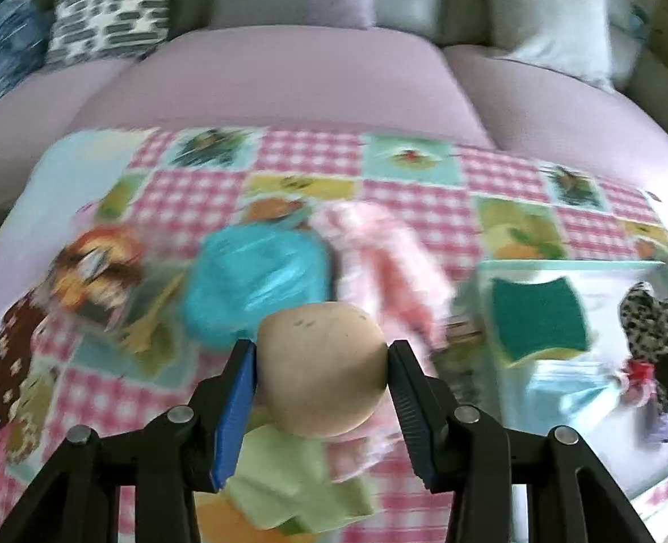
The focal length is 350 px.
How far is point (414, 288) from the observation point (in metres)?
0.211

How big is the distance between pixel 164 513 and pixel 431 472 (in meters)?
0.054

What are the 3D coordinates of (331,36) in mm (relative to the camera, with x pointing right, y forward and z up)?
(-1, 645, 519)

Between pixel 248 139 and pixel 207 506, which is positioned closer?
pixel 207 506

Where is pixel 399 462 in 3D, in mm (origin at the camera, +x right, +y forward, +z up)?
(48, 217, -135)

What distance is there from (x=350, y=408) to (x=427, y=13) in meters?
1.017

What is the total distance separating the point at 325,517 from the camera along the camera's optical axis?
191 mm

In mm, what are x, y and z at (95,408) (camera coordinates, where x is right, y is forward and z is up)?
(-192, 219, -114)

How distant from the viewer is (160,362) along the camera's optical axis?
25.0 cm

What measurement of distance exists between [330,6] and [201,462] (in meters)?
0.875

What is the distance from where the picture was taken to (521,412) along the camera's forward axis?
0.227 m

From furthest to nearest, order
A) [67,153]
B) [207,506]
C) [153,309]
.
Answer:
[67,153]
[153,309]
[207,506]

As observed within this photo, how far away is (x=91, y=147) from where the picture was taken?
1.313 ft

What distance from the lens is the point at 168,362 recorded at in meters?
0.251

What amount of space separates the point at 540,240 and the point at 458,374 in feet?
0.630

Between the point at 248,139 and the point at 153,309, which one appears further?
the point at 248,139

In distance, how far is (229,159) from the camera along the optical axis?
1.261 feet

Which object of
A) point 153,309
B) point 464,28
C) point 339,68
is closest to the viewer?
point 153,309

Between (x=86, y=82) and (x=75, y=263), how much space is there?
0.682m

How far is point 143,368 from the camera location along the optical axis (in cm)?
24.5

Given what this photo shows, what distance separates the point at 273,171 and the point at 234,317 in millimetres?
236

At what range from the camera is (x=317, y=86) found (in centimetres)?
50.6

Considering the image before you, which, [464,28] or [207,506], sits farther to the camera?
[464,28]
